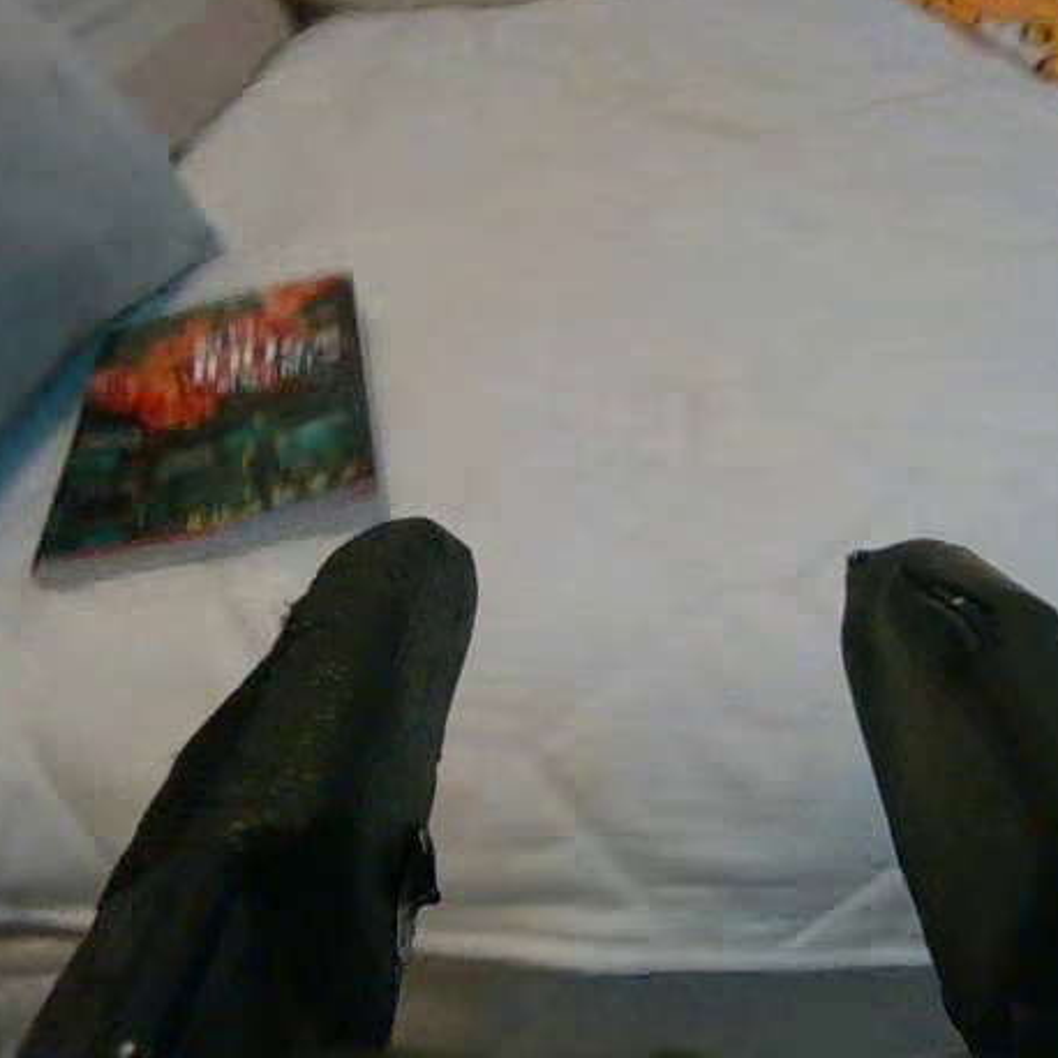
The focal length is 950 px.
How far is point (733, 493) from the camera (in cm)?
40.6
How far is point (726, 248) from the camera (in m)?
0.579
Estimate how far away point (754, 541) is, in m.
0.384
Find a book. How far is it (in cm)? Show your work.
Position in the image: (206, 419)
Endpoints: (64, 462), (366, 391)
Size in pixels = sqrt((366 - 64)**2 + (462 - 391)**2) = 310 px
True size ~ 14.1 cm
Depth = focal length * true size / size in pixels = 950 * 14.1 / 310 = 43.2 cm
